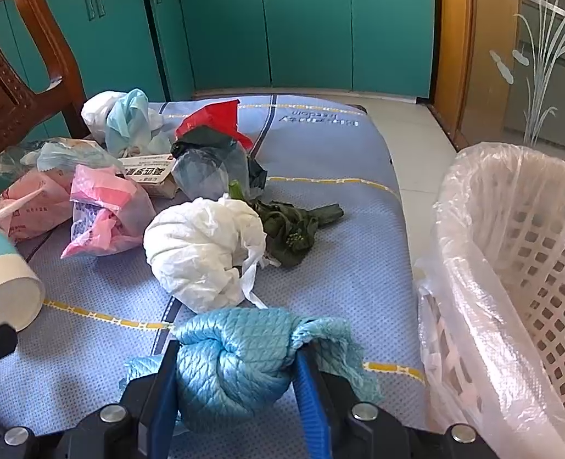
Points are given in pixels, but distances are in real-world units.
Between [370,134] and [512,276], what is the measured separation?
0.206 m

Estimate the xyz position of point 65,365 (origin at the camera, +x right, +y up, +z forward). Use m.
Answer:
(-0.124, -0.077, 0.153)

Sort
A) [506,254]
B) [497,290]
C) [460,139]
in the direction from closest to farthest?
1. [497,290]
2. [506,254]
3. [460,139]

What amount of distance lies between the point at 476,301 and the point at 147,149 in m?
0.318

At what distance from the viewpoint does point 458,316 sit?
121 mm

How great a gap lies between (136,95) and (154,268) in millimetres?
263

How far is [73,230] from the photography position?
208mm

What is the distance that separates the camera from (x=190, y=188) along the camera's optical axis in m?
0.215

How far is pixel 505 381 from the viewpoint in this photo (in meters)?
0.092

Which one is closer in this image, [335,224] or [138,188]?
[138,188]

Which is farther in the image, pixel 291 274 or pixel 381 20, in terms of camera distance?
pixel 381 20

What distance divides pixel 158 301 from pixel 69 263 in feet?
0.313

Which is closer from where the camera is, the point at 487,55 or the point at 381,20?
the point at 487,55

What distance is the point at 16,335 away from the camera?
136mm

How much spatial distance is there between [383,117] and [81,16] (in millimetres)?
1306

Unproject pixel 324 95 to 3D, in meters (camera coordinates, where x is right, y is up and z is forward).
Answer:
(0.230, 0.703, 1.666)

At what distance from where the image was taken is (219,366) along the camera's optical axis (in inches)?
3.86

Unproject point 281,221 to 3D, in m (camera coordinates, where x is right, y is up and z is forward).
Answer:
(-0.001, 0.005, 0.209)

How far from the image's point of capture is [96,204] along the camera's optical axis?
190mm

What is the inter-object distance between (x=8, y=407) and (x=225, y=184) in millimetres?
201

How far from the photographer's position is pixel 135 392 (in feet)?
0.258

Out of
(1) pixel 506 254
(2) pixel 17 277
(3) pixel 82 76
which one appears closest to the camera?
(2) pixel 17 277

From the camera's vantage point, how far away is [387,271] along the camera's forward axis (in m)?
0.195
